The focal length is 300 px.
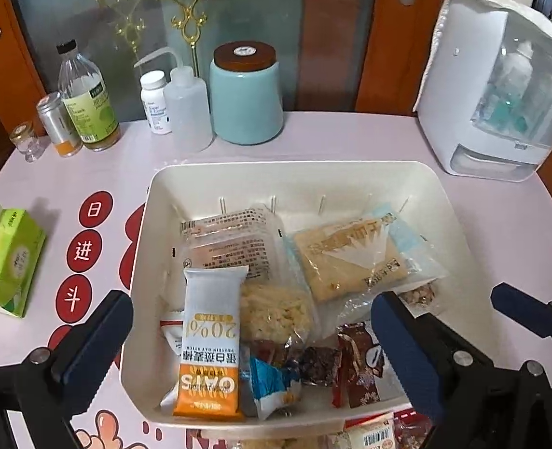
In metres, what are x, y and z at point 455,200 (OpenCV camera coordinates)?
(0.284, -0.035, 0.405)

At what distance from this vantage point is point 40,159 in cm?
42.1

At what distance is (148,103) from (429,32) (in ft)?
1.62

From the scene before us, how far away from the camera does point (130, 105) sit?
483mm

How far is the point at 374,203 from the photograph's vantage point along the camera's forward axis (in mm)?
363

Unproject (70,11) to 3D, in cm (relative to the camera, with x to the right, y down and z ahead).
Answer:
(-33.2, -35.3, 30.6)

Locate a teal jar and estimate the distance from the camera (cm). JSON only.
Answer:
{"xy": [245, 94], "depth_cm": 36.9}

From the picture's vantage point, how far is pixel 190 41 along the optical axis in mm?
398

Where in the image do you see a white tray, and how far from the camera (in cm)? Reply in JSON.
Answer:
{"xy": [438, 193], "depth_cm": 29.9}

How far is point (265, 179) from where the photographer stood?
1.052 feet

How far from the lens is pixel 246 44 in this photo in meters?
0.37

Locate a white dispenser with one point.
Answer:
[501, 87]

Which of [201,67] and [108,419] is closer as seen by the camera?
[108,419]

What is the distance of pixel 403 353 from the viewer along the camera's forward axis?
8.6 centimetres

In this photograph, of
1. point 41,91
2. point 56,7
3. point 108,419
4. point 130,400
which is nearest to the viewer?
point 130,400

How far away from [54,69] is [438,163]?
0.71 m

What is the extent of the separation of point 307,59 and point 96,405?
593mm

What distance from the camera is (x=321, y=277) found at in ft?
0.96

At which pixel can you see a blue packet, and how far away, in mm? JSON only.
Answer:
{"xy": [269, 381], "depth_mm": 204}

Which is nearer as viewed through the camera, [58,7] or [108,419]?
[108,419]

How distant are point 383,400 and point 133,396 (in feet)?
0.70
